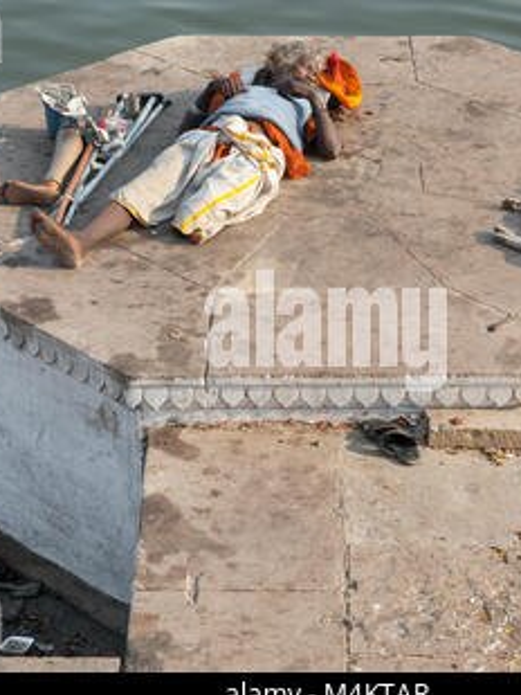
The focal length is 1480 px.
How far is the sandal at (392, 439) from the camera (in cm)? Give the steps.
Opposite edges: (362, 421), (416, 462)
Physical span ≈ 25.5 cm
Span in pixels = √((416 - 362)² + (462 - 421)²) = 68 px
Distance = focal length × physical span / span in pixels = 1480 × 25.5 / 68 = 555.0 cm
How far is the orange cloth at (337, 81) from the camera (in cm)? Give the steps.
Opposite edges: (323, 62), (362, 101)
Physical span ≈ 27.0 cm
Span in pixels = √((362 - 323)² + (101 - 62)²) = 55 px
Distance = focal length × physical span / span in pixels = 1480 × 27.0 / 55 = 726.5 cm
